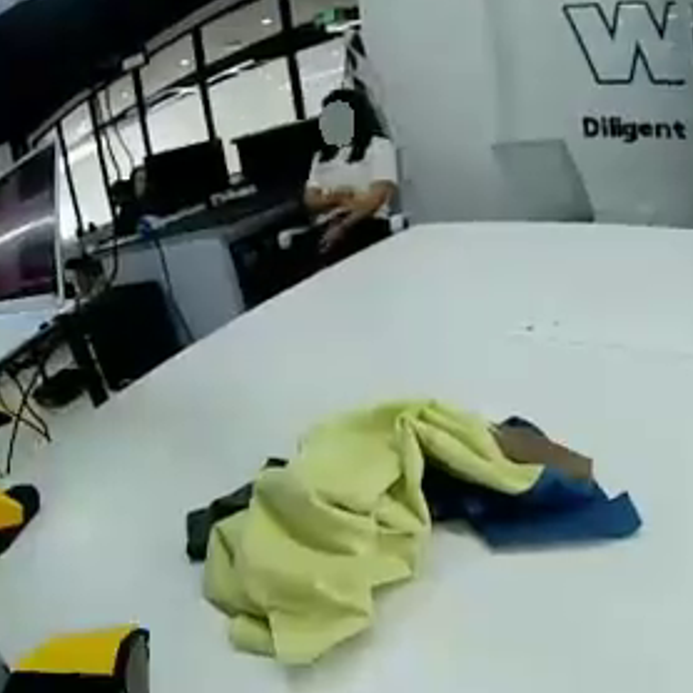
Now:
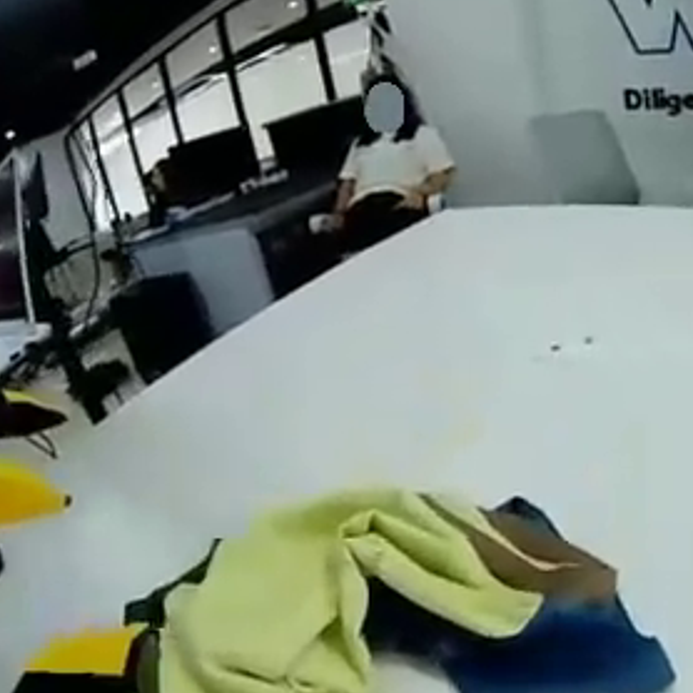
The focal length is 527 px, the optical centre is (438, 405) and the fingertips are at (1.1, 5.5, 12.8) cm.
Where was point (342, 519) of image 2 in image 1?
[397, 413]
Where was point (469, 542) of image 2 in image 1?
[486, 436]
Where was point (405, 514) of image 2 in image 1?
[442, 411]
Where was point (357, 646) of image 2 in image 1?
[418, 497]
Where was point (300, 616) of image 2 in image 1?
[378, 471]
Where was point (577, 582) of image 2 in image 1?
[566, 460]
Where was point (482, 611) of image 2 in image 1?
[502, 474]
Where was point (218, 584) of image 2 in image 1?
[309, 455]
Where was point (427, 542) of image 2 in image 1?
[460, 429]
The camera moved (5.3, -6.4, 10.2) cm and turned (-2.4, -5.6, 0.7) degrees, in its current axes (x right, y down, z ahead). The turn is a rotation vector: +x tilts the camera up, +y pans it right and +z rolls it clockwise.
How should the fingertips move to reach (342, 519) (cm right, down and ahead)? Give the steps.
Match in image 1: (397, 413)
Lens distortion: small
Without the rotation = (397, 413) rotated by (2.4, 5.6, -0.7) degrees = (449, 391)
Parallax in y = 391 - 519 = -128 px
Pixels from centre = 391 - 405 = -14 px
Depth = (focal length * move down - pixels from centre * move ahead) / parallax = (527 * (-6.4) - (-14) * 10.2) / (-128) = (-3372.8 - (-142.8)) / (-128) = -3230 / (-128) = 25.2 cm
Right of the camera ~ -4.7 cm
Down from the camera ~ 5.6 cm
From the fingertips = (right, down, depth) - fingertips = (-4.7, 5.6, 25.2) - (1.1, 5.5, 12.8) = (-5.8, 0.1, 12.4) cm
Between the fingers? no
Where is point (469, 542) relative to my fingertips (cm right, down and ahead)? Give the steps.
Match in image 1: (486, 436)
Lens distortion: small
Without the rotation = (486, 436) rotated by (2.4, 5.6, -0.7) degrees = (539, 413)
Parallax in y = 413 - 542 = -129 px
Pixels from centre = 413 - 405 = 8 px
Depth = (focal length * move down - pixels from centre * move ahead) / parallax = (527 * (-6.4) - 8 * 10.2) / (-129) = (-3372.8 - 81.6) / (-129) = -3454.4 / (-129) = 26.8 cm
Right of the camera ~ 1.6 cm
Down from the camera ~ 7.1 cm
From the fingertips = (right, down, depth) - fingertips = (1.6, 7.1, 26.8) - (1.1, 5.5, 12.8) = (0.5, 1.6, 14.0) cm
Between the fingers? no
